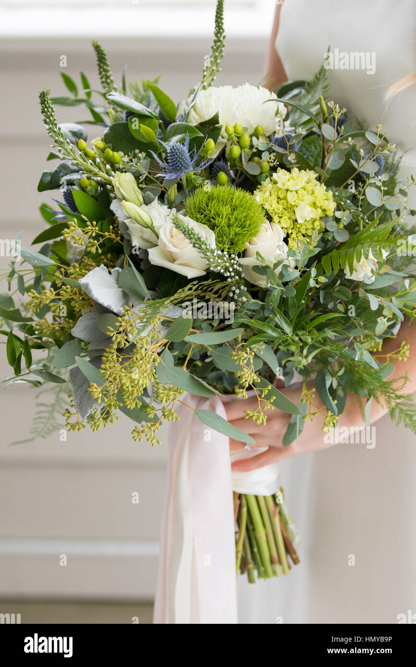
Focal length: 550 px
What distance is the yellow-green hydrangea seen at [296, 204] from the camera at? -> 23.2 in
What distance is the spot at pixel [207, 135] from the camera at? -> 24.6 in
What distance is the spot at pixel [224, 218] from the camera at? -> 21.6 in
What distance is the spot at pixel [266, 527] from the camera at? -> 34.7 in
